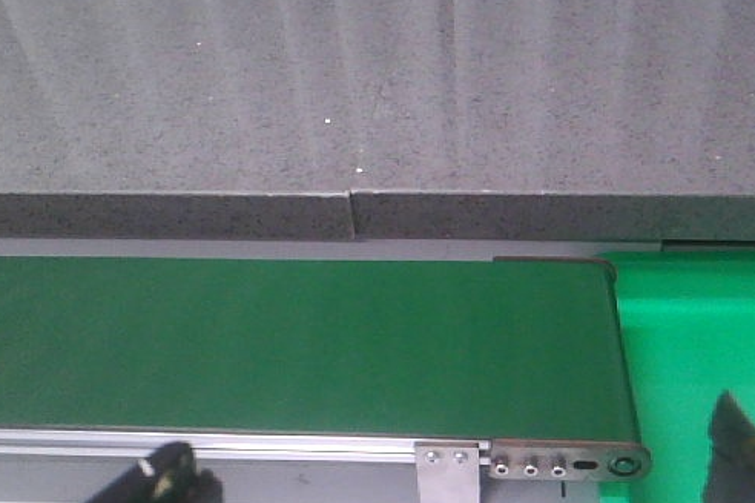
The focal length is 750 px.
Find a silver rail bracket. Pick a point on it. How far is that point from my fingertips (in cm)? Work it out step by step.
Where the fingertips would meet: pixel (460, 490), depth ~ 11.7 cm
Silver rail bracket: pixel (448, 465), depth ~ 39.6 cm
Ahead = object depth - fingertip depth = 39.6 - 11.7 = 27.9 cm
Right of the fingertips ~ 0.1 cm
Down from the fingertips ~ 6.4 cm
Total distance = sqrt(ahead**2 + right**2 + down**2) = sqrt(27.9**2 + 0.1**2 + 6.4**2) = 28.6 cm
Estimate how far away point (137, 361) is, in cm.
44.0
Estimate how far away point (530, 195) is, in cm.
52.2
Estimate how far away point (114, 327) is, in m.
0.462
